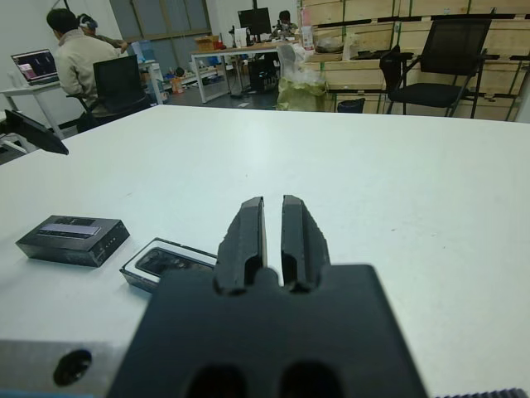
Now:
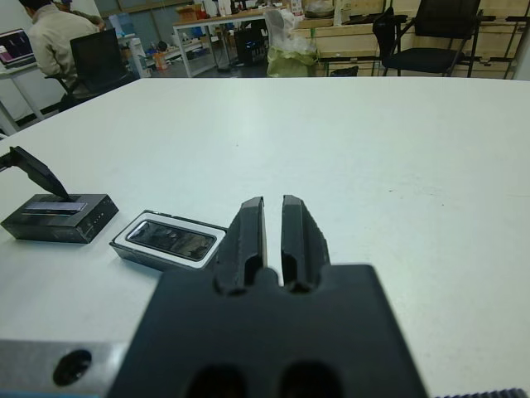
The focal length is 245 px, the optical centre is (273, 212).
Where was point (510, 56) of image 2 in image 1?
[514, 93]
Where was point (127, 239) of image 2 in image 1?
[137, 266]
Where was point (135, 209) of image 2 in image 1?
[146, 236]
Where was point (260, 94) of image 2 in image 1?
[270, 126]
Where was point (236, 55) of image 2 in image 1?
[249, 83]
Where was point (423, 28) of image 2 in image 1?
[428, 65]
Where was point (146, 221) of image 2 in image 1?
[156, 249]
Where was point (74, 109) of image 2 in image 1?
[94, 130]
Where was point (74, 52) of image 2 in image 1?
[97, 74]
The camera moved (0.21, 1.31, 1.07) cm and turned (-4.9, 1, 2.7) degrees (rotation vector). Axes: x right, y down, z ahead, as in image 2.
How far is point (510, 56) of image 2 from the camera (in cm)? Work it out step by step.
In image 1: (514, 93)
Lens distortion: too large to triangulate
Depth: about 188.0 cm
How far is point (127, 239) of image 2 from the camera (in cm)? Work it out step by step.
In image 1: (137, 266)
Lens distortion: small
With the camera's turn undone = (137, 266) rotated by (4.9, -1, -2.7) degrees = (136, 251)
Shift in y = 251 - 239 = 12 px
Pixels from centre = 251 - 212 = 39 px
Depth = (focal length * move down - pixels from centre * move ahead) / shift = (245 * 1.31 - 39 * 1.07) / 12 = (320.95 - 41.73) / 12 = 279.22 / 12 = 23.3 cm
